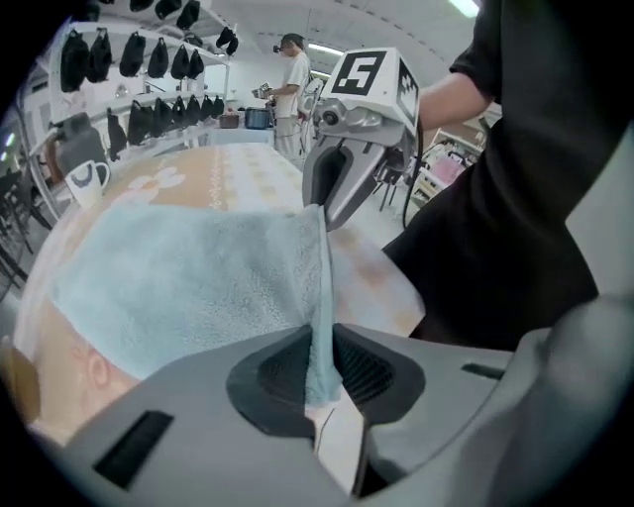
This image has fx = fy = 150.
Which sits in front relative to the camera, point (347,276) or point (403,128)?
point (403,128)
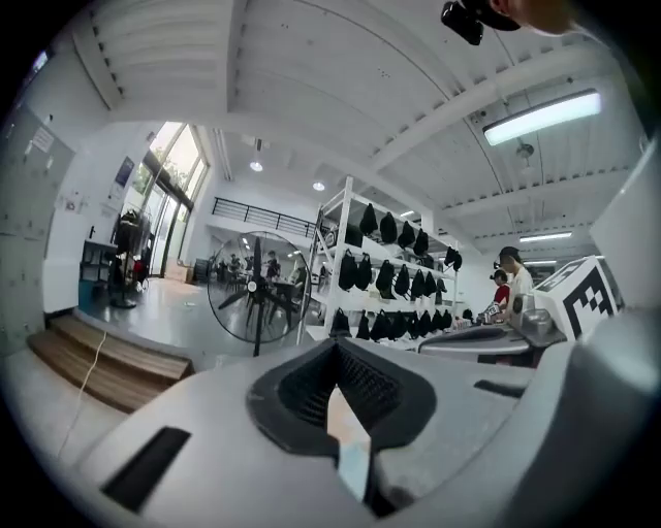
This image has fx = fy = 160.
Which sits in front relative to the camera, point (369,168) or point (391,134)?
point (391,134)
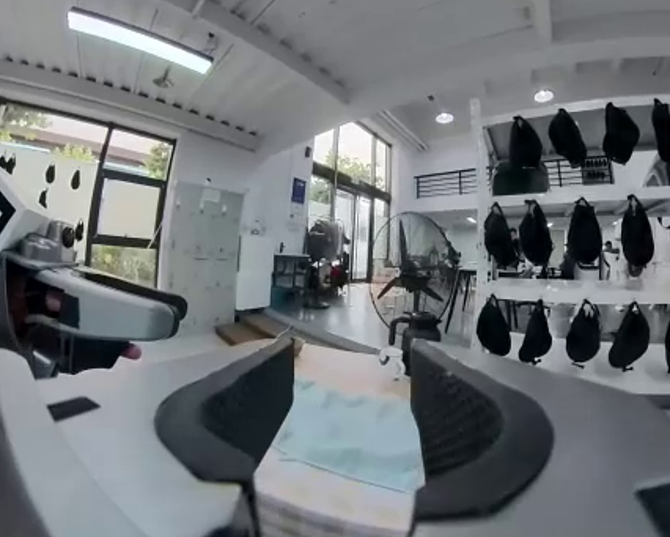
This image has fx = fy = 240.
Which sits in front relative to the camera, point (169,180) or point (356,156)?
point (169,180)
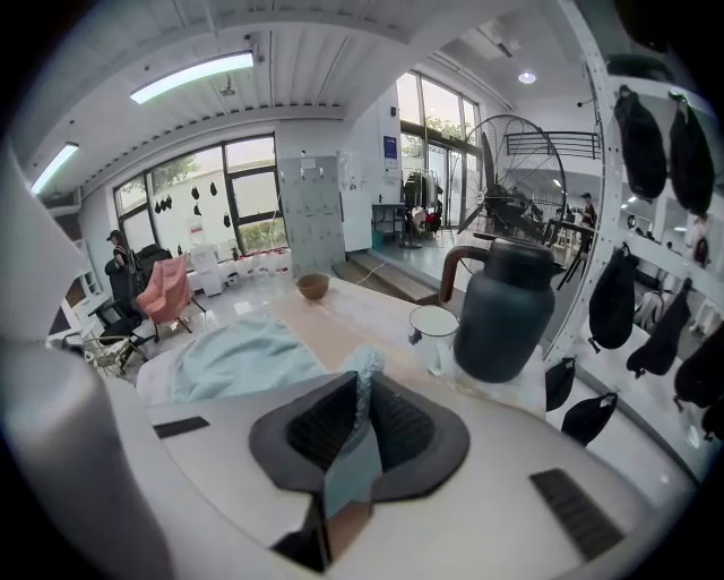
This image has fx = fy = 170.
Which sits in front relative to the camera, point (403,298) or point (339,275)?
point (403,298)
